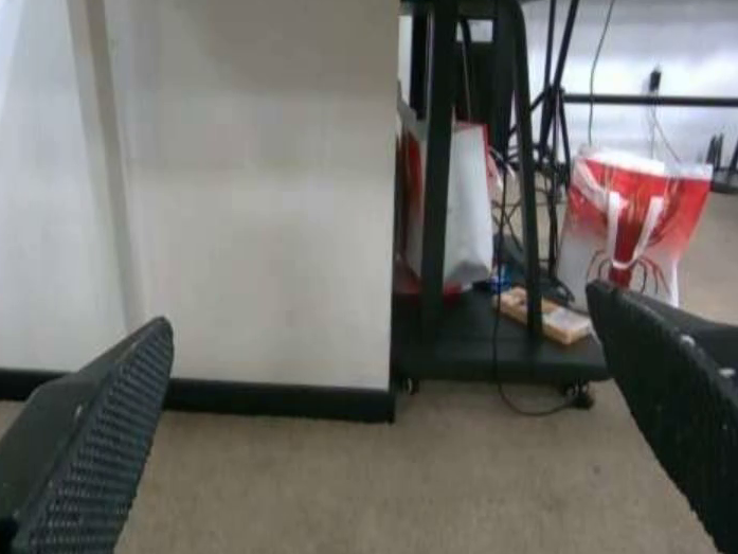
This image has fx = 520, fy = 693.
### distance from camera to the black cart @ (483, 341)?
A) 25.3 inches
B) 16.0 inches
C) 39.9 inches
C) 39.9 inches

### How far from the camera would you say the red-and-white bag @ (631, 225) is?
A) 92.7 inches
B) 13.6 inches
C) 48.9 inches
D) 25.8 inches
C) 48.9 inches

### How much is the distance from the black cart @ (483, 341) to the red-and-white bag @ (631, 225)?
A) 19.2 inches
B) 27.1 inches
C) 53.7 inches
D) 38.1 inches
A) 19.2 inches

### Using depth, how far is the surface at (615, 494) from the surface at (487, 462)?
A) 7.4 inches
B) 4.6 inches
C) 2.9 inches
A) 7.4 inches

### Find the depth of the surface at (38, 204).
A) 327.8 inches
B) 32.8 inches
C) 70.6 inches
D) 152.1 inches
B) 32.8 inches

### Is it more than 2 inches from the camera to the surface at (58, 518)?
A) Yes
B) No
A) Yes

### How much distance lies between the surface at (38, 204) and the surface at (58, 518), point to point?
A) 72.5 inches
B) 18.1 inches
C) 9.1 inches
D) 36.2 inches
D) 36.2 inches

### Work out how far the surface at (326, 207) is from the camera's viewpoint.
A) 32.7 inches
B) 54.8 inches
A) 32.7 inches

